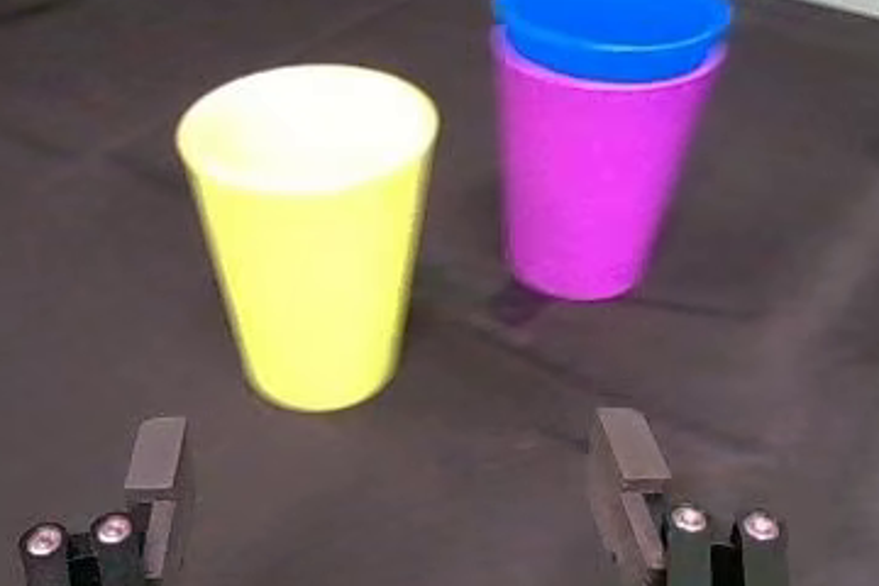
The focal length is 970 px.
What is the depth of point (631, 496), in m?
0.16
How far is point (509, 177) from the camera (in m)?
0.30
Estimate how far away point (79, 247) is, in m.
0.34
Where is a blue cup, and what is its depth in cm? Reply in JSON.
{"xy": [614, 23], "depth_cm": 29.8}
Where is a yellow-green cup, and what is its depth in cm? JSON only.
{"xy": [313, 233], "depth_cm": 22.7}
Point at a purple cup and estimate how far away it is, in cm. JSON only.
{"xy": [594, 174], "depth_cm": 26.9}
